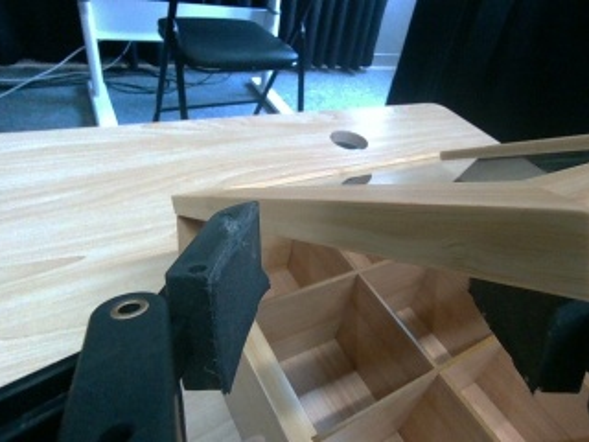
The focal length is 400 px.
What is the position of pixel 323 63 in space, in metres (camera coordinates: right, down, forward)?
(0.173, -0.936, 2.360)

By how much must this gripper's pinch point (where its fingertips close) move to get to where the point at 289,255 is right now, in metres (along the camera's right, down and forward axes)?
(-0.023, 0.019, 0.188)

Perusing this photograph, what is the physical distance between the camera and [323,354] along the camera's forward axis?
0.851ft

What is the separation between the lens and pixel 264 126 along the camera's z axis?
1.662 ft

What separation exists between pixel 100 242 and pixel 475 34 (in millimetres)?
1445

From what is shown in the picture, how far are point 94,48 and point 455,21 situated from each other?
4.261ft

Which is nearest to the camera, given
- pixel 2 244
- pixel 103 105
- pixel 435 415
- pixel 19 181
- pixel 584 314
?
pixel 584 314

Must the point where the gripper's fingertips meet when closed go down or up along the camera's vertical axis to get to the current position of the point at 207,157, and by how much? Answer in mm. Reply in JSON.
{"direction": "up", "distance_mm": 74}

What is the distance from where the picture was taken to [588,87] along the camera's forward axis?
3.653 ft

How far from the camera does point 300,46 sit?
4.421 ft

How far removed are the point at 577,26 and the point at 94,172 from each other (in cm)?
139.1

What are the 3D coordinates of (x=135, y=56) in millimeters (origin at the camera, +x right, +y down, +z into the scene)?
(-739, -771, 1924)

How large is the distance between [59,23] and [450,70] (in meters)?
1.63

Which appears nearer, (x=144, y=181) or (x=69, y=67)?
(x=144, y=181)

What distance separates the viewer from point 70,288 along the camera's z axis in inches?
11.15

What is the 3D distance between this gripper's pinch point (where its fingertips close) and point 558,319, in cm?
5.3

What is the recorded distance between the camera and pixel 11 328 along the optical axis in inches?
10.07

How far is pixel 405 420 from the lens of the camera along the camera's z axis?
21.5 centimetres

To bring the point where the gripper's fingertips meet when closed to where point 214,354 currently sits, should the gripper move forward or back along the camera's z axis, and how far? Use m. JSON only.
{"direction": "back", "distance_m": 0.036}

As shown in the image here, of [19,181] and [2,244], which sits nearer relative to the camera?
[2,244]

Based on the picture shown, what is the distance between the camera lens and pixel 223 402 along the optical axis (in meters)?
0.24

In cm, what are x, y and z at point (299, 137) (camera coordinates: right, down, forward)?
(0.7, -10.4, 49.8)

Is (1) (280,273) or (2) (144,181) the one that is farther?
(2) (144,181)

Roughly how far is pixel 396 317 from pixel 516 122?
1.42 metres

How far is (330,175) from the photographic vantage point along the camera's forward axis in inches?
11.80

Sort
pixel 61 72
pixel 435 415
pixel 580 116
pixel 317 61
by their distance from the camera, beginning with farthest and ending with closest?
pixel 317 61 > pixel 61 72 > pixel 580 116 > pixel 435 415

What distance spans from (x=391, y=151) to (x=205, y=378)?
46.6 cm
